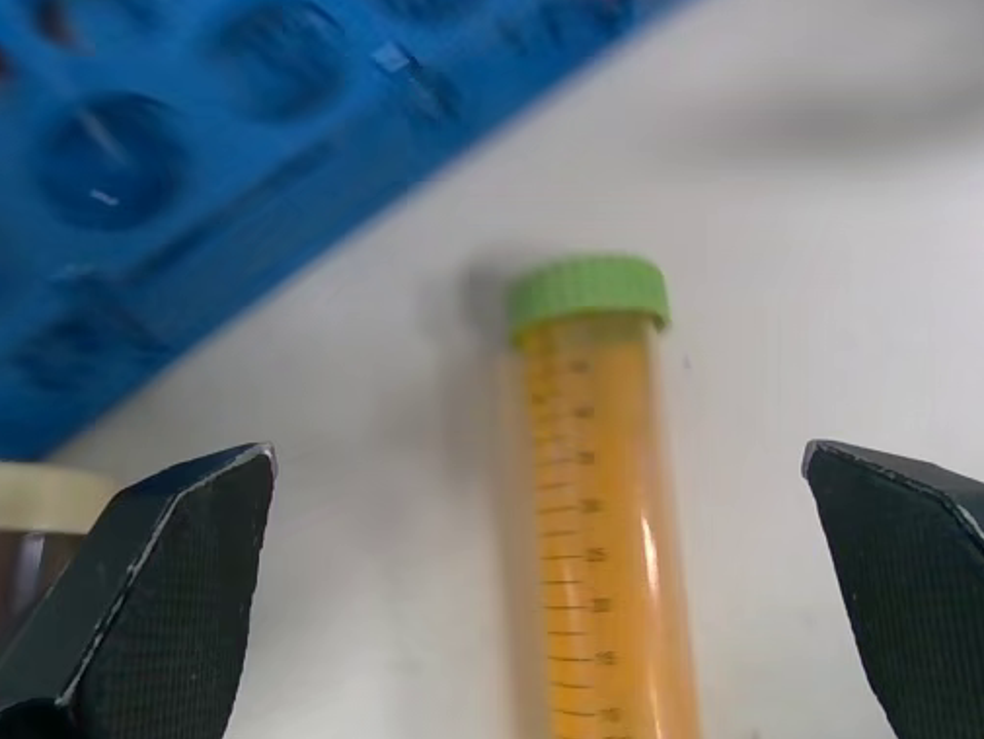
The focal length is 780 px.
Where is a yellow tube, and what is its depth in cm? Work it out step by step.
Pixel: (610, 599)
Endpoints: (539, 570), (677, 559)
Span in pixels = sqrt((677 - 539)^2 + (570 - 559)^2) = 138 px
Actual span ≈ 3.0 cm
Depth = focal length * actual span / span in pixels = 780 * 3.0 / 138 = 17.0 cm
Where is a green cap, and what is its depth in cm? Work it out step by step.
Pixel: (579, 283)
Endpoints: (510, 299), (665, 288)
Span in pixels = sqrt((665 - 510)^2 + (299 - 288)^2) = 155 px
Actual span ≈ 3.4 cm
Depth = focal length * actual span / span in pixels = 780 * 3.4 / 155 = 17.1 cm
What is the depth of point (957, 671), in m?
0.070
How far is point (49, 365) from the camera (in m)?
0.155
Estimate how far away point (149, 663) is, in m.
0.066
